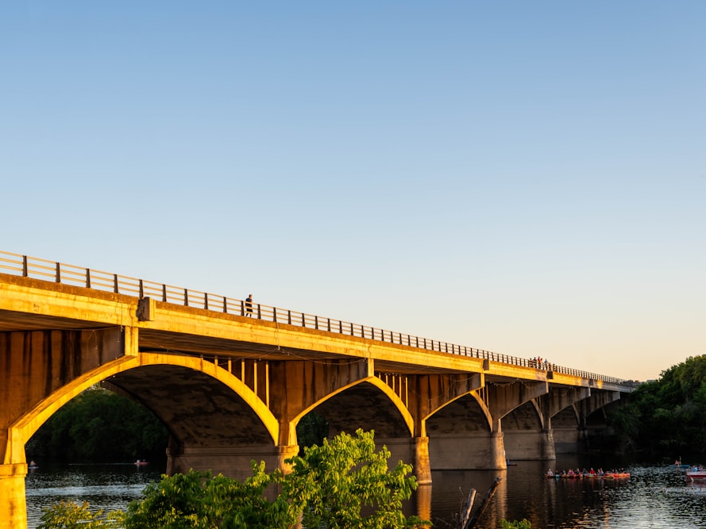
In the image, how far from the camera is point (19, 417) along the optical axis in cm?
3222

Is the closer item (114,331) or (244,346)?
(114,331)

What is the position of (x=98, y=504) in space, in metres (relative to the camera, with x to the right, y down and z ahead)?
(-18.63, 17.53, 63.05)

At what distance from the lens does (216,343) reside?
1643 inches

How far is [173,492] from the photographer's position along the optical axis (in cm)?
2565

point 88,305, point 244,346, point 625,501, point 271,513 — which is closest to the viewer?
point 271,513

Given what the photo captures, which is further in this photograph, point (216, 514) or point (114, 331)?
point (114, 331)

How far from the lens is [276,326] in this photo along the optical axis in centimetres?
4538

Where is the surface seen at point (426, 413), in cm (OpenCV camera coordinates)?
(636, 1285, 7401)

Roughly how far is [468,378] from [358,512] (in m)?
50.6

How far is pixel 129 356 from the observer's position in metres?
34.1

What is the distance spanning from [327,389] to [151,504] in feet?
94.8

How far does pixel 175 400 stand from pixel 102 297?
18.1 meters

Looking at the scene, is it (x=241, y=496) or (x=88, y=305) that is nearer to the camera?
(x=241, y=496)

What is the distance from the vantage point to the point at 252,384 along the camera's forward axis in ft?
164

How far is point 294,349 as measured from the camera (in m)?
47.7

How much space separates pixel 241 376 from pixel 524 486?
35712mm

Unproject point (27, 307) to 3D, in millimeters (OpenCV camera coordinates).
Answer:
(-11077, 1460, 29369)

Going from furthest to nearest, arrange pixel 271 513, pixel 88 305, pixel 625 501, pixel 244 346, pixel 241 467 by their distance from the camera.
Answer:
pixel 625 501
pixel 241 467
pixel 244 346
pixel 88 305
pixel 271 513

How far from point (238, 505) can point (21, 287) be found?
35.9 ft

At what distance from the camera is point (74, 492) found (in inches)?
2884

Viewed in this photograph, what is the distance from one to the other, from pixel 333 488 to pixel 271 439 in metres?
24.9

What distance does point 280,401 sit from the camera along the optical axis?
2077 inches
